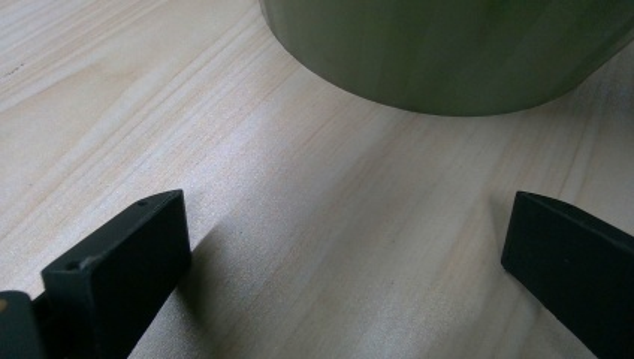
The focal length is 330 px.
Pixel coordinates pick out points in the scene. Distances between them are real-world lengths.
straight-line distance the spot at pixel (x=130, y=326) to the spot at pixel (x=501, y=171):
4.5 inches
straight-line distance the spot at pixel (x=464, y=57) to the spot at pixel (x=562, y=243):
2.2 inches
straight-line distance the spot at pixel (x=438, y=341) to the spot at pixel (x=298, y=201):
2.2 inches
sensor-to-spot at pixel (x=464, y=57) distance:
3.7 inches
